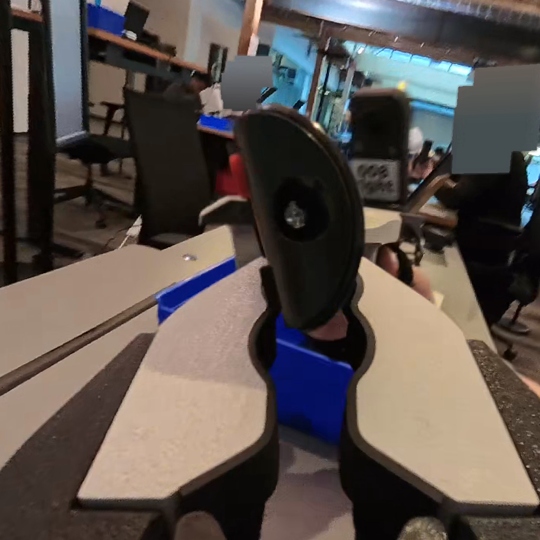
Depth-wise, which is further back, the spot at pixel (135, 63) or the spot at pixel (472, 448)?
the spot at pixel (135, 63)

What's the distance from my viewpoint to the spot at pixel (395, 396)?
3 inches

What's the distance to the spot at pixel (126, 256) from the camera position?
33 inches

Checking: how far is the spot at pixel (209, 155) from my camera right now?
182 inches

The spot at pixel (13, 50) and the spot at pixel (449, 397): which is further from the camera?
the spot at pixel (13, 50)

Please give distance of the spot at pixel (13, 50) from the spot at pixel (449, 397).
239 inches

